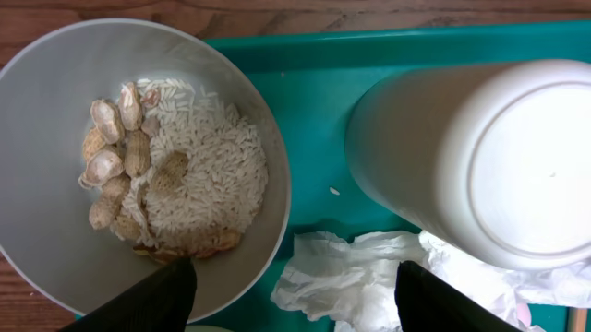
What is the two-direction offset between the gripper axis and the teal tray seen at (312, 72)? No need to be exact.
Just 0 inches to the right and 2 inches up.

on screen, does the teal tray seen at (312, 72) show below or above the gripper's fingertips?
In the frame, the teal tray seen at (312, 72) is above the gripper's fingertips.

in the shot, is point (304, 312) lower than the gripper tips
Yes.

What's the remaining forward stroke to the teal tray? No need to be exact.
3 inches forward.

